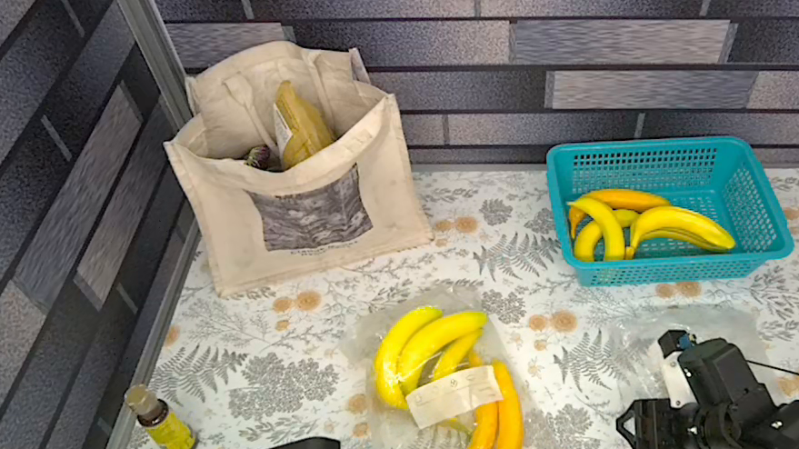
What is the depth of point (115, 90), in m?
0.965
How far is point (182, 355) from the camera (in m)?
0.995
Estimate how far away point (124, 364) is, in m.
0.994
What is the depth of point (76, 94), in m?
0.872
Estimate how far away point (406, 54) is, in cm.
109.3
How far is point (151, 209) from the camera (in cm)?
105.8
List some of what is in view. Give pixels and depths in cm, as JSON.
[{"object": "beige canvas tote bag", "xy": [360, 198], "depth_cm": 98.8}, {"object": "yellow item in tote", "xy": [310, 130], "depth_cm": 95.7}, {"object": "small yellow glass bottle", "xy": [171, 431], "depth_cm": 84.0}]
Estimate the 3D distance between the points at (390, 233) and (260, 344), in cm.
26.3
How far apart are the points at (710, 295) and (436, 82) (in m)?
0.578
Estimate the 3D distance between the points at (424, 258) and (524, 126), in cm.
31.3
